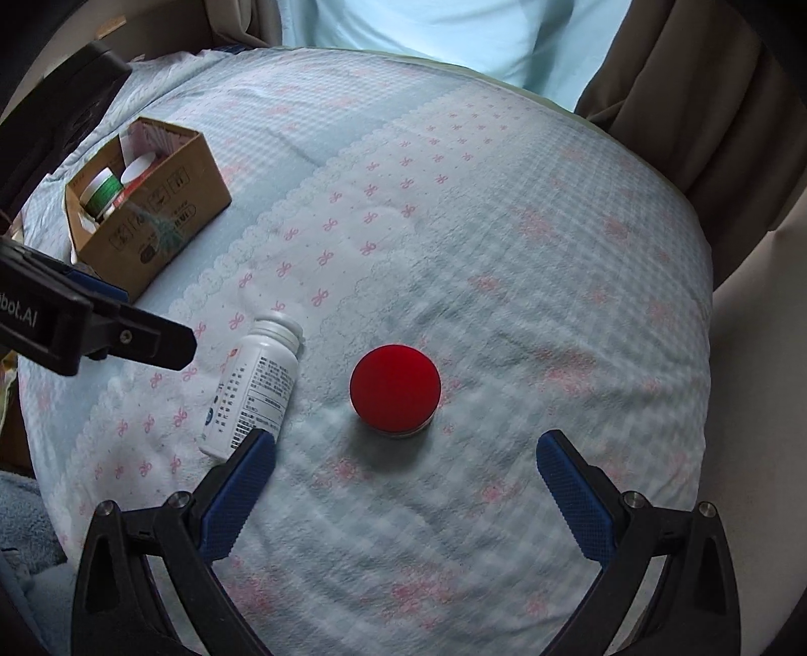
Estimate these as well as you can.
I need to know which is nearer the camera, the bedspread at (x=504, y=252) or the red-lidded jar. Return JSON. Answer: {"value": "red-lidded jar"}
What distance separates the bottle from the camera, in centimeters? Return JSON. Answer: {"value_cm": 16.9}
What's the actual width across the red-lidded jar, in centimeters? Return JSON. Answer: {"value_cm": 5.2}
